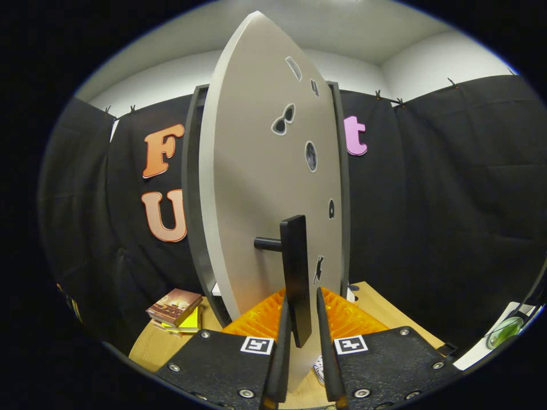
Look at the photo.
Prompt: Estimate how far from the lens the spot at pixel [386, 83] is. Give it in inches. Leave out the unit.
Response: 39.5

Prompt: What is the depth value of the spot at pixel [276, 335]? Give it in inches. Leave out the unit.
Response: 3.1

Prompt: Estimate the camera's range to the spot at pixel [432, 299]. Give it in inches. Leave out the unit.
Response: 25.3

